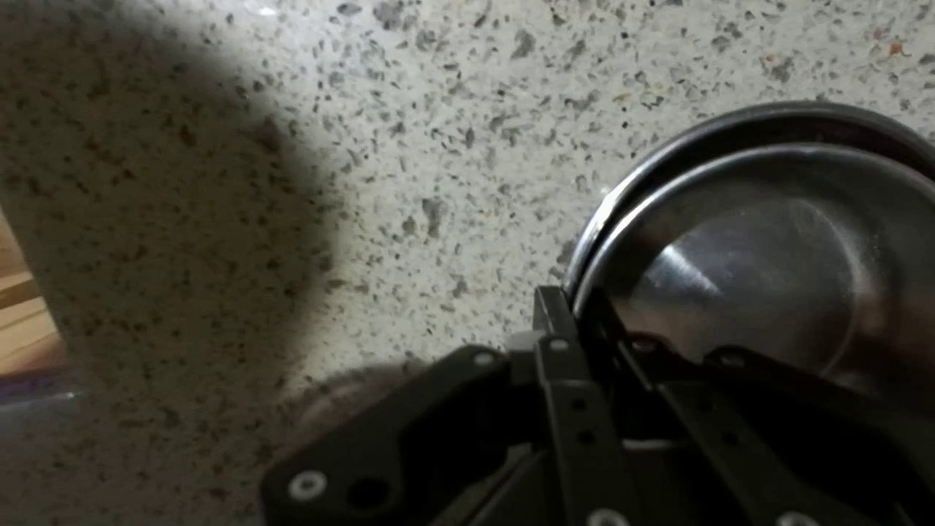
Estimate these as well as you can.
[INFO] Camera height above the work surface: 7.4 in
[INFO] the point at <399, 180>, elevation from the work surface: 0.0 in
